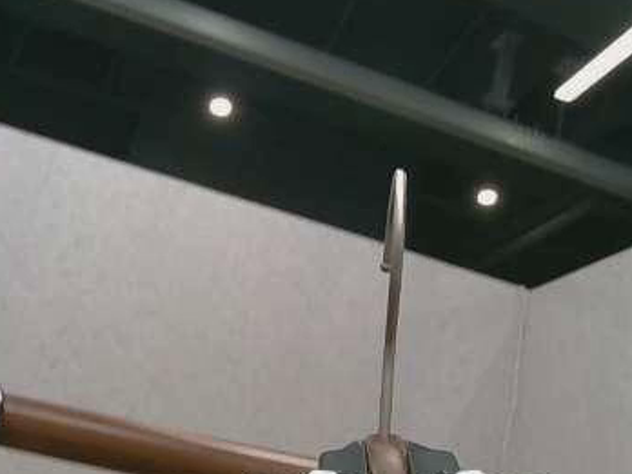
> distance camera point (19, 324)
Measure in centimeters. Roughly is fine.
About 177 centimeters.
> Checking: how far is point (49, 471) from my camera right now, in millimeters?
About 1695 millimeters.
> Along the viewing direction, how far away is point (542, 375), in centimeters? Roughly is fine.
About 162 centimeters.
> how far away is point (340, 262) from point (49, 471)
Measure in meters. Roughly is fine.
About 1.04 meters.
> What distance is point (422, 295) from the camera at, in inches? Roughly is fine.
About 81 inches.
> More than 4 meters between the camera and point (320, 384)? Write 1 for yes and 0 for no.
0
